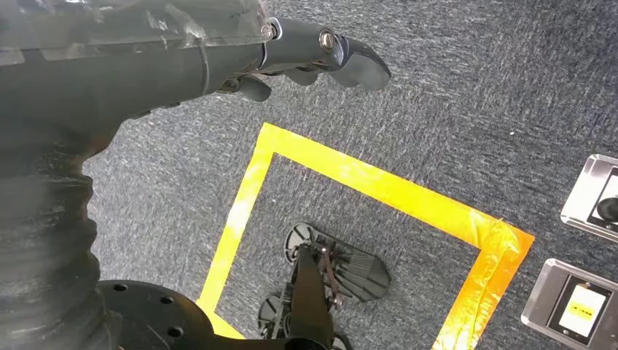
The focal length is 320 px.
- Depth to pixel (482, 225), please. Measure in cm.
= 54.6
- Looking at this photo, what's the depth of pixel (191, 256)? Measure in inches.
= 34.6
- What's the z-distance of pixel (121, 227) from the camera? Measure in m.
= 1.035
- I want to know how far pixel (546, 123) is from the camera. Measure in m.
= 0.515
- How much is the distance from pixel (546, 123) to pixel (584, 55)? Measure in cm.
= 12.0
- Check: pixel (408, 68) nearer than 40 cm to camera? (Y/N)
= N.
